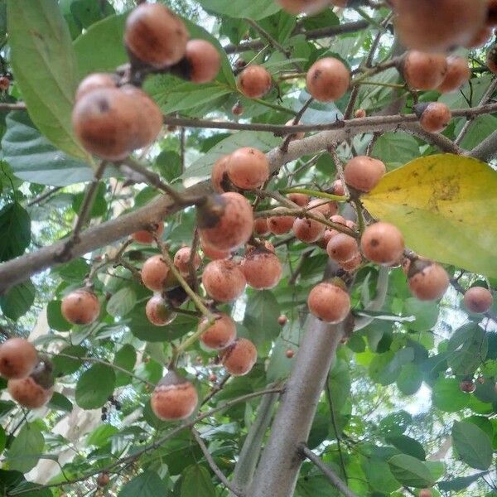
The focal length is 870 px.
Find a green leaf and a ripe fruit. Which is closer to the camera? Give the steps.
Green leaf: pixel (230, 147), depth ≈ 33.3 cm
Ripe fruit: pixel (225, 221), depth ≈ 23.3 cm
Depths: 23.3 < 33.3
Answer: ripe fruit
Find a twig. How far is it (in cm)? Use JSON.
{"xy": [214, 465], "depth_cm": 35.4}
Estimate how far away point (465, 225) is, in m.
0.263
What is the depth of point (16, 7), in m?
0.235
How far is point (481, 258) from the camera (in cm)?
26.0
